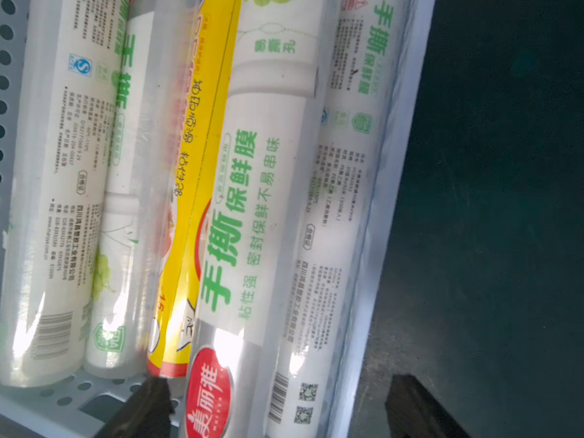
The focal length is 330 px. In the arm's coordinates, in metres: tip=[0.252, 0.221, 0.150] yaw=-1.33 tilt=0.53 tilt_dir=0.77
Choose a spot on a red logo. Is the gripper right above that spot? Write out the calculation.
Red logo: pixel (210, 400)
Going straight down, the gripper lands at: (324, 310)
Error right in the picture: about -0.051 m
Error up in the picture: about -0.035 m
Picture right, in the arm's axes = (cos(yaw), sin(yaw)) = (cos(-1.33), sin(-1.33)) = (0.238, -0.971)
Picture up, in the arm's axes = (-sin(yaw), cos(yaw)) = (0.971, 0.238)
Move = error right * picture right + error up * picture up = -0.051 * (0.238, -0.971) + (-0.035) * (0.971, 0.238) = (-0.046, 0.041) m
New position = tip + move = (0.252, 0.221) + (-0.046, 0.041) = (0.206, 0.262) m
Distance to move = sqrt((-0.046)^2 + 0.041^2) = 0.062 m
Lined up (within 0.02 m)? 0.062 >= 0.02, so no
